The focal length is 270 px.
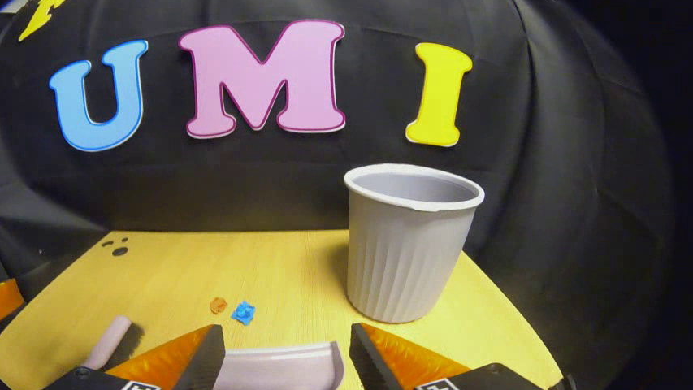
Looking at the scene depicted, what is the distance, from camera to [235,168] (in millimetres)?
553

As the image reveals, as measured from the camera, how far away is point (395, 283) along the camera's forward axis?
1.150 ft

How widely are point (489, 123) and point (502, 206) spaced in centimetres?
34.8

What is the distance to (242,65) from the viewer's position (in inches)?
16.95

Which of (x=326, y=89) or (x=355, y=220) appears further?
(x=326, y=89)

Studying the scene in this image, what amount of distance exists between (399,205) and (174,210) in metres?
0.581

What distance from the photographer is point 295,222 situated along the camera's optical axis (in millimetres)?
677

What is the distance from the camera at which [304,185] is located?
62.0cm

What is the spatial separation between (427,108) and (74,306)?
95.6 centimetres

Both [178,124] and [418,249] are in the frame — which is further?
[178,124]

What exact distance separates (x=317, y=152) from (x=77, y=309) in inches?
26.80

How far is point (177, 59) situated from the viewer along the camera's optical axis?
38.5 cm

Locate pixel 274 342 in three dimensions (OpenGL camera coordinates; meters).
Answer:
(-0.103, -0.266, -0.340)

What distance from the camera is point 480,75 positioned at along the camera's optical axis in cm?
54.9

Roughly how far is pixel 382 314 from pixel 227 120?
0.515 metres

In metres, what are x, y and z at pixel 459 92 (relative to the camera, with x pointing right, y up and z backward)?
(0.296, 0.289, -0.563)

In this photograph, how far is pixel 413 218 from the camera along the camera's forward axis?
11.70 inches

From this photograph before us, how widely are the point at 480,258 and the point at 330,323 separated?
2.412 feet

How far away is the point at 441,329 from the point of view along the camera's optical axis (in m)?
0.385

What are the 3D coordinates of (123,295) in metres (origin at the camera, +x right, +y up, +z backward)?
(-0.455, -0.237, -0.356)

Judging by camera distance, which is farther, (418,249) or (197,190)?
(197,190)
